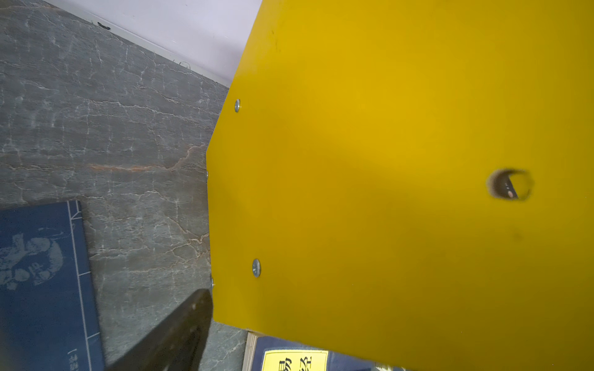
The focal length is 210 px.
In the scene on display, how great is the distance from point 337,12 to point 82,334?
27.9 cm

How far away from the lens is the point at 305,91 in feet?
0.331

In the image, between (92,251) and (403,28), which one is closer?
(403,28)

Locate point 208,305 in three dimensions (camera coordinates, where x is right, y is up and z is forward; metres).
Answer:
(-0.041, -0.051, 0.092)

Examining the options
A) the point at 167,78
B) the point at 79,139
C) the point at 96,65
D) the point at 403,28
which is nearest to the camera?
the point at 403,28

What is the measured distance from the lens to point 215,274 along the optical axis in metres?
0.228

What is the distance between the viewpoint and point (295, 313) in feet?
0.332

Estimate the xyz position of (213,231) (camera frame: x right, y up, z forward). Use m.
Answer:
(-0.103, -0.054, 0.245)

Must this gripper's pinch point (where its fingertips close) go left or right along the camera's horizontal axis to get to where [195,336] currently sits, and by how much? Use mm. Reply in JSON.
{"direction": "left", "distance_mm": 41}

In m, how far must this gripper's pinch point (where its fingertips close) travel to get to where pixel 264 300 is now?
0.044

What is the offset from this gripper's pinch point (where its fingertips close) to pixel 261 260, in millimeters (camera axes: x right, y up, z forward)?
(-24, 4, 40)

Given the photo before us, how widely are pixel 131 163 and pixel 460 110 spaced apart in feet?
1.016

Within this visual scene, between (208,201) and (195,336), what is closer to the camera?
(195,336)

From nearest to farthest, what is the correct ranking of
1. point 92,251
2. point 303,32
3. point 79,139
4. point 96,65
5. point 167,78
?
point 303,32 < point 92,251 < point 79,139 < point 96,65 < point 167,78

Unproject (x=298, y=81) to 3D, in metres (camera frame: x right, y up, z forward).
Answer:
(-0.001, 0.048, 0.106)

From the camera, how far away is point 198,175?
0.284 meters

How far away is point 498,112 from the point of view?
1.73 inches

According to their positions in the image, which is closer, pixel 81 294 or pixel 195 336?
pixel 195 336

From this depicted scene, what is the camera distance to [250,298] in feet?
0.482

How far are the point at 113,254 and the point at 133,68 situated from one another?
0.784 ft

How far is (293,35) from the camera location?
112 mm

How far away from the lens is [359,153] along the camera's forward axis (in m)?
0.073

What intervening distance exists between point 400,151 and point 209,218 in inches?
10.02

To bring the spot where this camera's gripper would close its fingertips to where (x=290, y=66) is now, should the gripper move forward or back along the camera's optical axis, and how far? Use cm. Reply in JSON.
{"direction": "forward", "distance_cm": 1.9}

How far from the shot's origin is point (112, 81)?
27.1cm

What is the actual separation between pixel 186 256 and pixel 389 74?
0.262 meters
